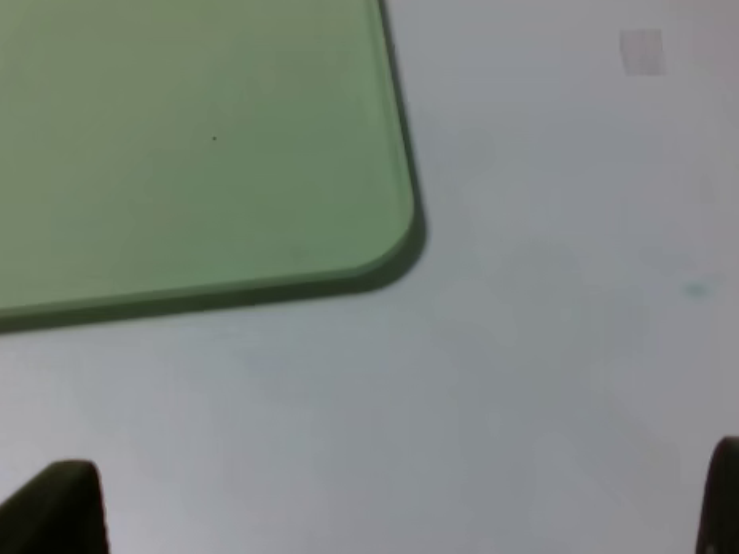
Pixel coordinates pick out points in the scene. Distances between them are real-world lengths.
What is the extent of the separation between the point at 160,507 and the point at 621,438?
17.2cm

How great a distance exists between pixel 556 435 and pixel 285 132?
182 millimetres

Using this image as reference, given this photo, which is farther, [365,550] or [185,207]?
[185,207]

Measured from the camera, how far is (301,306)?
39.5cm

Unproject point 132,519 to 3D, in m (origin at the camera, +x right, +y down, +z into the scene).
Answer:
(-0.085, 0.087, 0.349)

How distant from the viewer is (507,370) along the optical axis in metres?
0.379

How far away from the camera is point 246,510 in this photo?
0.351m

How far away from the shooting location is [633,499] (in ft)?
1.152

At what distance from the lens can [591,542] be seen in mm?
343

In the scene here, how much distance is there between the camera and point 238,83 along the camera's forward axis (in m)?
0.456

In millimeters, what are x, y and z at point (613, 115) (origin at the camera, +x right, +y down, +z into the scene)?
(111, -74, 445)

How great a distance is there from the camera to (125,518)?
1.147 ft

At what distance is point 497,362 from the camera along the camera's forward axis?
1.248ft

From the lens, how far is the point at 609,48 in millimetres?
467

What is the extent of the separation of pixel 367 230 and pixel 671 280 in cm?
12.6

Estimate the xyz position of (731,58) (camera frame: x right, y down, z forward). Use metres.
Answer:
(0.170, -0.103, 0.462)

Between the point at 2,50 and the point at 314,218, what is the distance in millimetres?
184

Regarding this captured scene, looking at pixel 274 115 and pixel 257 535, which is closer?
pixel 257 535

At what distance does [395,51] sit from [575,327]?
6.59 inches

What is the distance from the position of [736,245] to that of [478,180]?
110 mm

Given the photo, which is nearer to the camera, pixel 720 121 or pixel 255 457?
pixel 255 457
